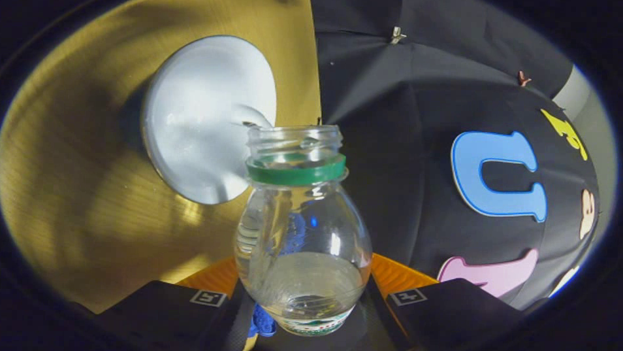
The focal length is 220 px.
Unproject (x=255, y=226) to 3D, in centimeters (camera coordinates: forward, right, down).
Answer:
(8.6, -2.4, 2.4)

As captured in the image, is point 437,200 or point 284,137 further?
point 437,200

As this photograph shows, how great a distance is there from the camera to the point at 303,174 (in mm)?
78

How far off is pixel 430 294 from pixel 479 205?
19.20 inches

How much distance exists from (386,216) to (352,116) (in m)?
0.326

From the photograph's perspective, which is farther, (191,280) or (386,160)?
(386,160)

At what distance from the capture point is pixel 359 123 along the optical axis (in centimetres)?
58.9

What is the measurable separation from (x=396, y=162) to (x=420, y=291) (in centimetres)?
53.8

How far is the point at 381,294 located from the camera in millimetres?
83

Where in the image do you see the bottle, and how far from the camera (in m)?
(304, 227), 0.083 m

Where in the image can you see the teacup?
[200, 123]

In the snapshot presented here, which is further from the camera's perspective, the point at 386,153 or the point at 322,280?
the point at 386,153

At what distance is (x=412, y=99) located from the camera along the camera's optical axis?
570mm

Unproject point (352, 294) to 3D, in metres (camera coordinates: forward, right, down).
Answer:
(0.089, 0.022, 0.066)

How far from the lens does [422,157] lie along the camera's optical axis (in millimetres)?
554

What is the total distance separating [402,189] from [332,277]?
0.506m

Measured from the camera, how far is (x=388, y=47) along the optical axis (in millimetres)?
489

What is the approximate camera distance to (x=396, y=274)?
0.327 feet

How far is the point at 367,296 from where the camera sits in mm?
90
